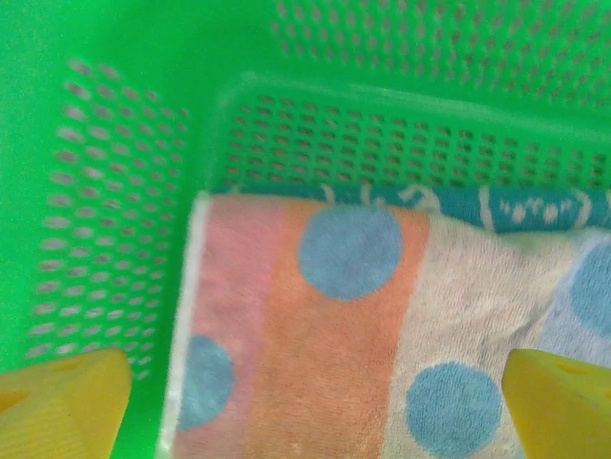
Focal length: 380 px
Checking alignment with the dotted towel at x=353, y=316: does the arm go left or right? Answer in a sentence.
In the photo, the dotted towel at x=353, y=316 is found to the right of the gripper.
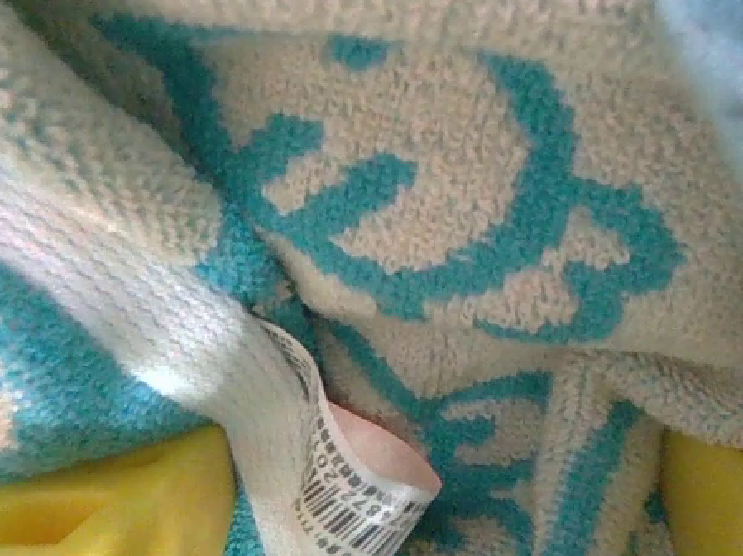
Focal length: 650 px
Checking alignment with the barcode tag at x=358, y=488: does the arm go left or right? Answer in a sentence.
In the photo, the barcode tag at x=358, y=488 is found to the left of the gripper.
